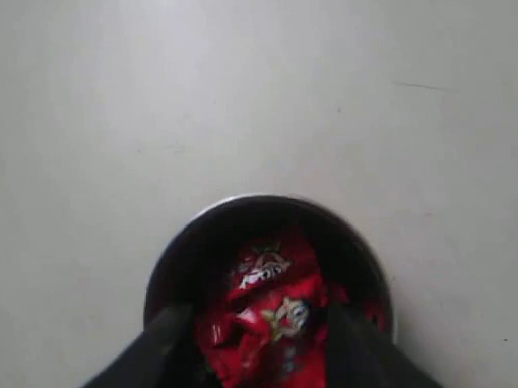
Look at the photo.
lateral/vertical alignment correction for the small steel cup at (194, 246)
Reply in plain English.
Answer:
Needs 0.019 metres to the left and 0.009 metres up to point at the small steel cup at (194, 246).
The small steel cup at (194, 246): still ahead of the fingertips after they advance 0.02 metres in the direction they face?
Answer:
Yes
